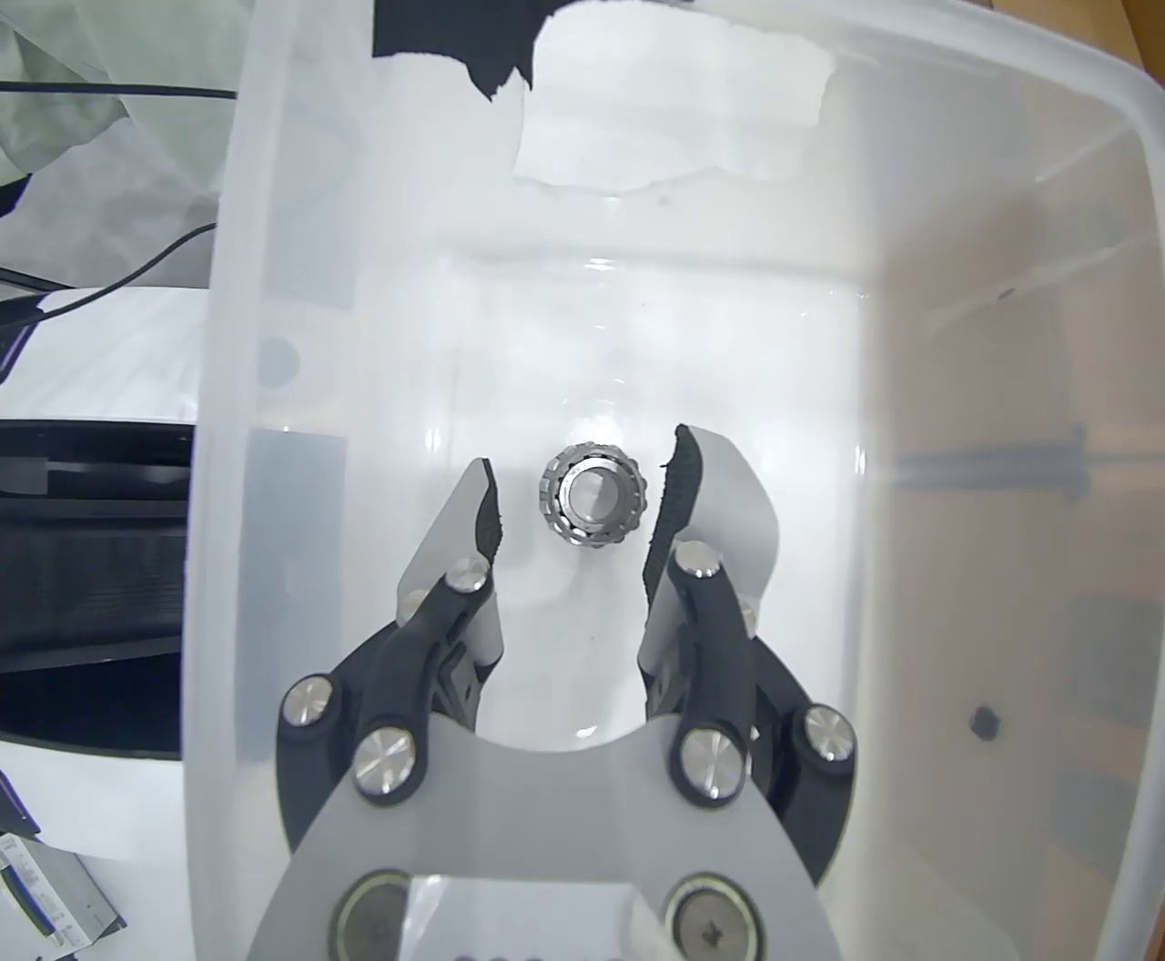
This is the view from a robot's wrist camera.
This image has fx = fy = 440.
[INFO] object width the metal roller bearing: 3.6 cm.
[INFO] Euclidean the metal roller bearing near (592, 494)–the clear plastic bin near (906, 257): 14.4 cm.
